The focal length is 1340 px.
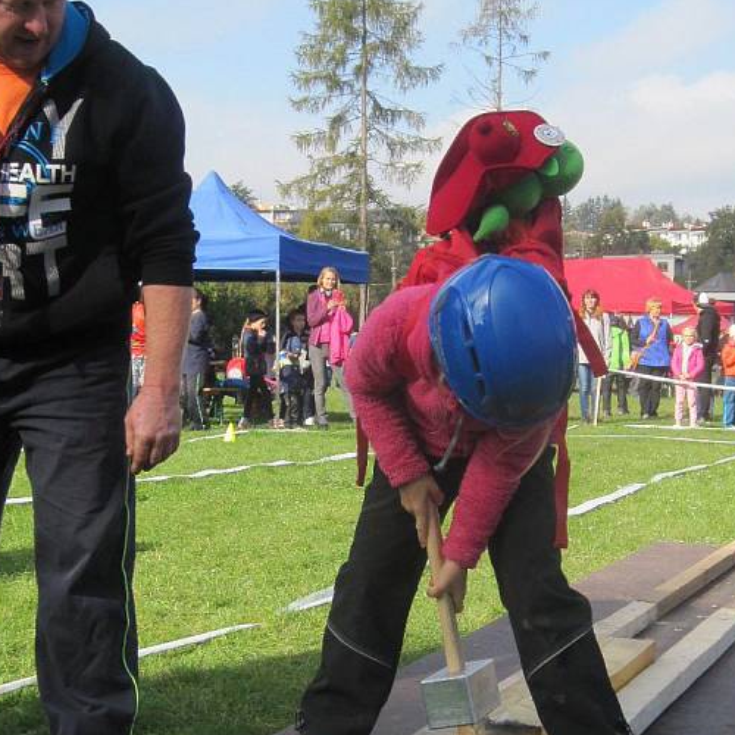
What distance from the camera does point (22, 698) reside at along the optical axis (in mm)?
4269

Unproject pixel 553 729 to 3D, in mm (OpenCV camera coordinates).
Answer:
(428, 834, 3052)

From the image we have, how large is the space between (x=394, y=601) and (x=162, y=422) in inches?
28.5

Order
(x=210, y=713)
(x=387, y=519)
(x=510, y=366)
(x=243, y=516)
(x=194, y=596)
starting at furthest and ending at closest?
(x=243, y=516) > (x=194, y=596) > (x=210, y=713) > (x=387, y=519) > (x=510, y=366)

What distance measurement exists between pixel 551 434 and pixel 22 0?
1.57m

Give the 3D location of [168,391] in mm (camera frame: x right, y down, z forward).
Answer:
(-496, 61, 3344)

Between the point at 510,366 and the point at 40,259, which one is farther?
the point at 40,259

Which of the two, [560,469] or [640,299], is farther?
[640,299]

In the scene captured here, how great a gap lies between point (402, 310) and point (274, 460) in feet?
32.7

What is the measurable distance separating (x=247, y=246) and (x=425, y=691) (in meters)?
17.1

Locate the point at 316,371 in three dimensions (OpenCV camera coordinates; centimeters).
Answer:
(-68, 5, 1794)

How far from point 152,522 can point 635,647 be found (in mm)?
4918

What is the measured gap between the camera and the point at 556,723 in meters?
3.04

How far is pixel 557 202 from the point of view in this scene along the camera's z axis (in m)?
3.40

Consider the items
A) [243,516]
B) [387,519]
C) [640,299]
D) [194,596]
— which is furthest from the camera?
[640,299]

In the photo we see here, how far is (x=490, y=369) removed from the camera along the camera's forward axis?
2.70m

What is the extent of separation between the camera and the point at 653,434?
683 inches

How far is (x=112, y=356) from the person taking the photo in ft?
11.2

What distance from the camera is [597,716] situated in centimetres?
303

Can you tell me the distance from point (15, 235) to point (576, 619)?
1634mm

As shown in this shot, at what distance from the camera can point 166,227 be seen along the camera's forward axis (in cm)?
338

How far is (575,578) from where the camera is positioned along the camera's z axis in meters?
6.45

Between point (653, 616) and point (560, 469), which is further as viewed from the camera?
point (653, 616)
